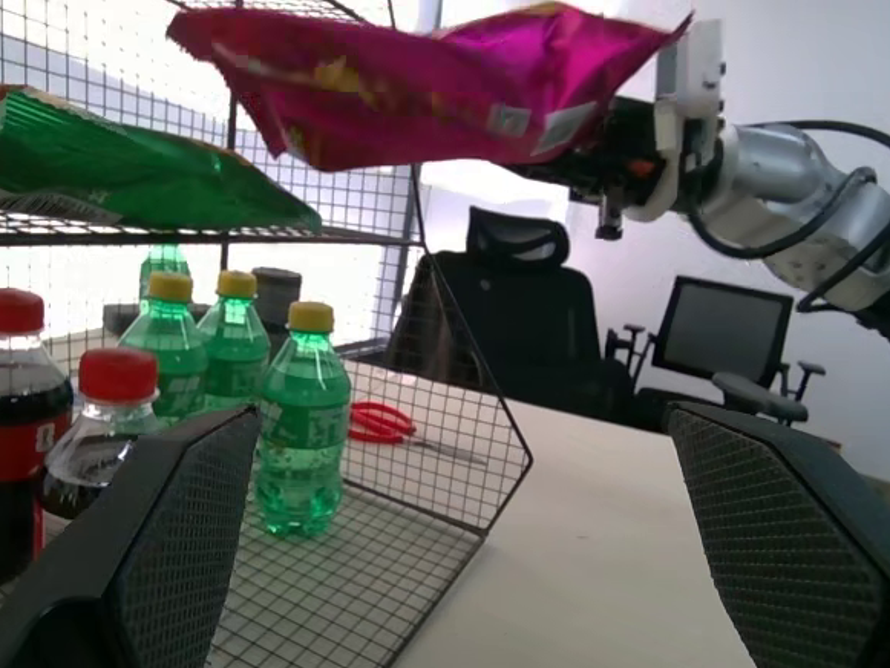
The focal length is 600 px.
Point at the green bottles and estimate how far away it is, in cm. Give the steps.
Pixel: (291, 429)
Edges: (298, 536), (310, 301)
Span in pixels = √((310 - 298)² + (536 - 301)²) = 235 px
True span ≈ 15.7 cm
Depth = focal length · true span / span in pixels = 600 · 15.7 / 235 = 40.1 cm
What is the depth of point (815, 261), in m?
0.371
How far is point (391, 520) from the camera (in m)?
0.458
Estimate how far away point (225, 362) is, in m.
0.438
